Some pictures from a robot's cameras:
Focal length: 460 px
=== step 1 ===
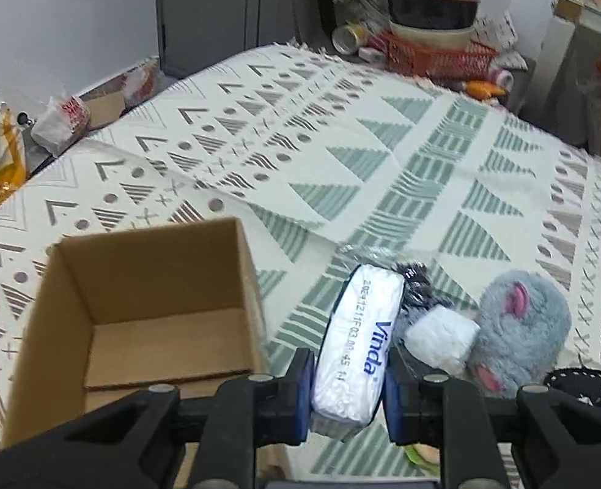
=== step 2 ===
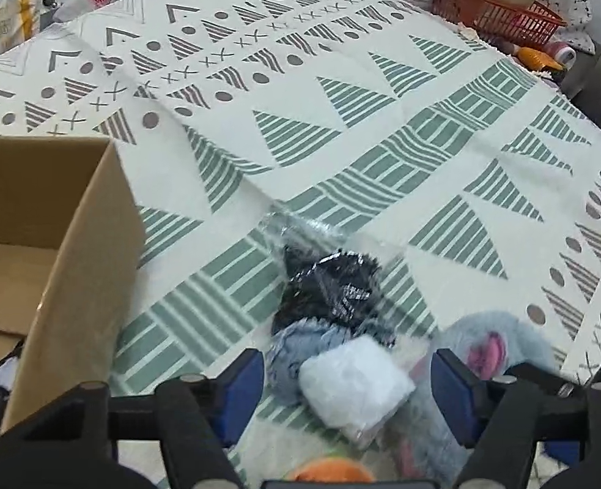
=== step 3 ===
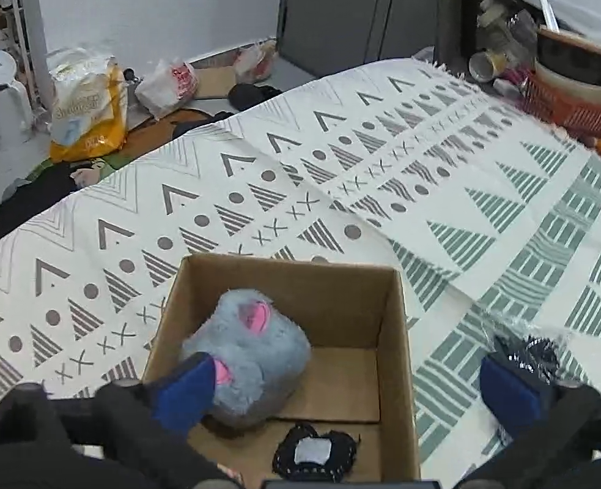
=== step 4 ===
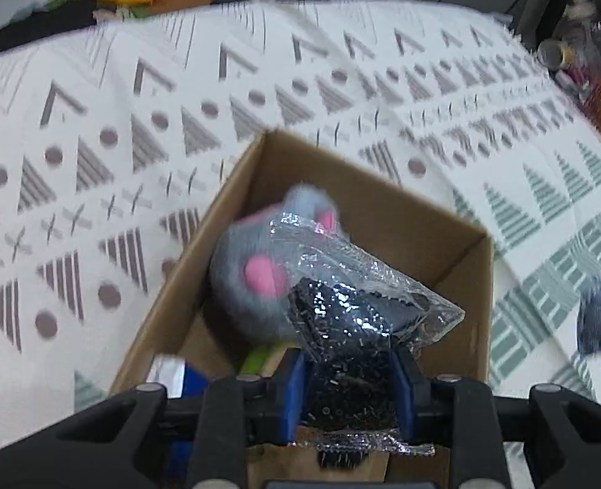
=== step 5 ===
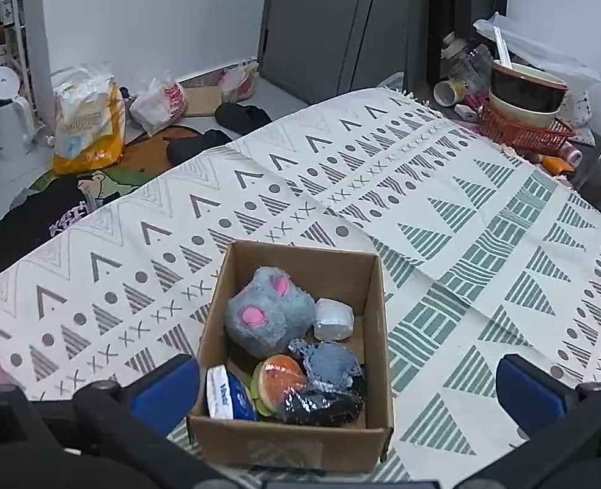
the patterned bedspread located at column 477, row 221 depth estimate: 635 mm.
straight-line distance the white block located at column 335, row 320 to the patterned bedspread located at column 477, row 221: 309 mm.
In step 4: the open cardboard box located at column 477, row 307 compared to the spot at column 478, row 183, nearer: The open cardboard box located at column 477, row 307.
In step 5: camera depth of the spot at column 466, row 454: 383 mm.
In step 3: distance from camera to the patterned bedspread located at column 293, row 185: 482 mm.
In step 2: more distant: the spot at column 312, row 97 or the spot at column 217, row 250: The spot at column 312, row 97.
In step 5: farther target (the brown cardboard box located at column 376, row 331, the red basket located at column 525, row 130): The red basket.
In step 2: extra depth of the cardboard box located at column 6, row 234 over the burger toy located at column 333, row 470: 76 mm.
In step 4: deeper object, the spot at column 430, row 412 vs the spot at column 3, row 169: The spot at column 3, row 169.
